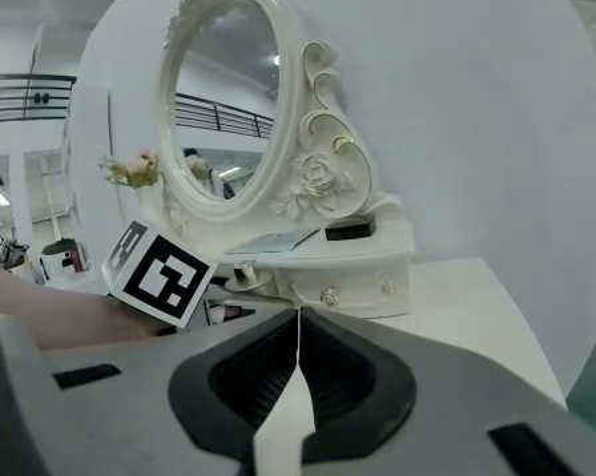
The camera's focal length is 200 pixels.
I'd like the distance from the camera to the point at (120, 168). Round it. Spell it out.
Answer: Forty-six centimetres
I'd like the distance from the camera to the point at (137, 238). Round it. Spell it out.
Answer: Thirteen centimetres
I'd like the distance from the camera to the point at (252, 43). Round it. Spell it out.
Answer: Thirty-three centimetres
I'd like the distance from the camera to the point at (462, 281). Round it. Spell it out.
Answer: Twenty-four centimetres
